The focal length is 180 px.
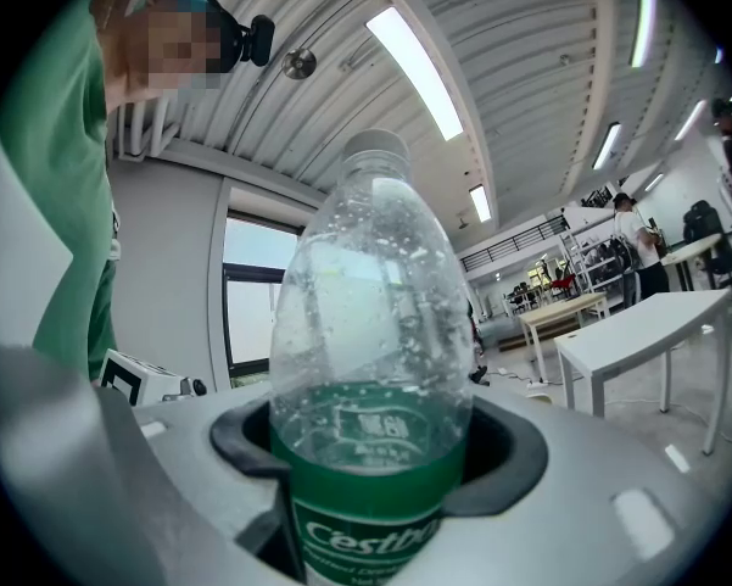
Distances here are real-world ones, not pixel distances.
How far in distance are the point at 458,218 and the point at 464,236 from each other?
94.7 centimetres

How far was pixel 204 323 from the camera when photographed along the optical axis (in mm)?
940

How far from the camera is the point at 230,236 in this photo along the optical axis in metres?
1.50

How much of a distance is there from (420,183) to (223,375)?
2852mm

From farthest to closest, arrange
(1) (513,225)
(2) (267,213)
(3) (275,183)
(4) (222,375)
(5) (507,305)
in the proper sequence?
(5) (507,305) → (1) (513,225) → (2) (267,213) → (3) (275,183) → (4) (222,375)

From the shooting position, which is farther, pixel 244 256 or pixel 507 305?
pixel 507 305

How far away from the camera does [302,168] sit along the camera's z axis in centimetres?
163.6

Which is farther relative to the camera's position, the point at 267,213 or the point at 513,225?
the point at 513,225

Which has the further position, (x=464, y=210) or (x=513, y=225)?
(x=513, y=225)

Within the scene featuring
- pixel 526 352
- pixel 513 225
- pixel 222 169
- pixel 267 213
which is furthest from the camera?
pixel 513 225

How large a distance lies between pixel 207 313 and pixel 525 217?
5578mm

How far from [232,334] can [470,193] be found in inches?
118.17

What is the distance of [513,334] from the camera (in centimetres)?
337.7

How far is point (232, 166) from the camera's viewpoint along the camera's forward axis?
1201mm

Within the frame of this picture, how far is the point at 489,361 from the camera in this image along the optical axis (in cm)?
289.4

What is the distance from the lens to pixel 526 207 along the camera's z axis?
3.11 metres

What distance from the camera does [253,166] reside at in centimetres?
137.7

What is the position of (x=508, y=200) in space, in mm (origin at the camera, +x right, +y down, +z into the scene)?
(2778, -1813, 2795)

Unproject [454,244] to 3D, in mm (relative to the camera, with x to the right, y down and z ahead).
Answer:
(2223, -1221, 4230)

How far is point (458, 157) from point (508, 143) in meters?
0.74

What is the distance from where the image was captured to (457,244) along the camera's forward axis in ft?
13.72

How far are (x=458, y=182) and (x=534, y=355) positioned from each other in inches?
116.01

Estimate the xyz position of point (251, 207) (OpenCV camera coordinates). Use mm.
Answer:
(-1170, -860, 1608)
